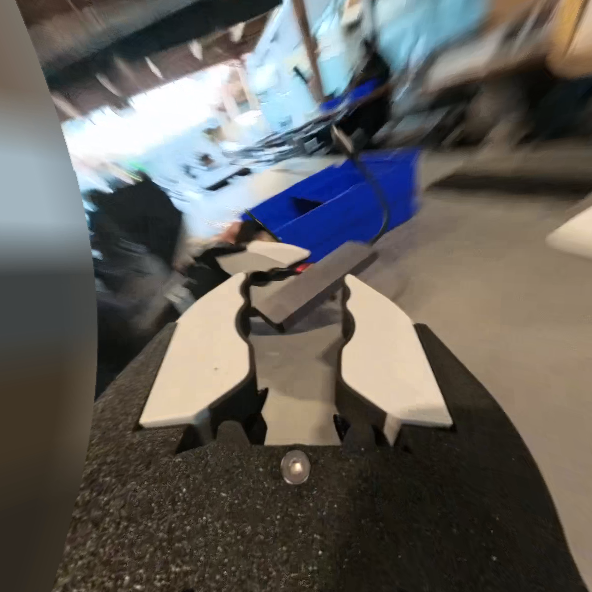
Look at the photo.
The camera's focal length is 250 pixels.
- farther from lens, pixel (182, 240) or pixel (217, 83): Pixel (217, 83).
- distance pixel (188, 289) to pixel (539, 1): 209.8 cm.
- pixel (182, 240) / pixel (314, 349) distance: 117.1 cm.
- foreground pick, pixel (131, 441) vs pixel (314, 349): Pixel (131, 441).
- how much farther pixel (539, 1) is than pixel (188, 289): 91.0 cm.
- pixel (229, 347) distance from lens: 8.1 cm.
